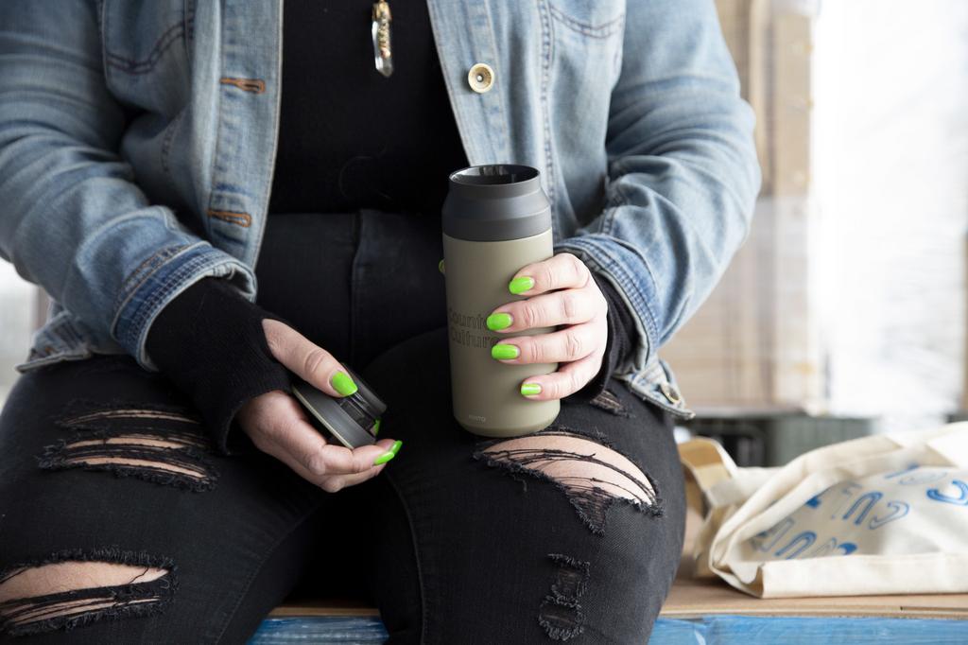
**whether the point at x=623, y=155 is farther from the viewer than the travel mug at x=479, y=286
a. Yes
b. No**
a. Yes

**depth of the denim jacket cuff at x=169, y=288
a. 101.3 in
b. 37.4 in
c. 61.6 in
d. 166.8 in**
b. 37.4 in

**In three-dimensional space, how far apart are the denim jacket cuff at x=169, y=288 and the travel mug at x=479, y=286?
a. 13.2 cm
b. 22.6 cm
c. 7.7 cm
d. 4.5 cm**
b. 22.6 cm

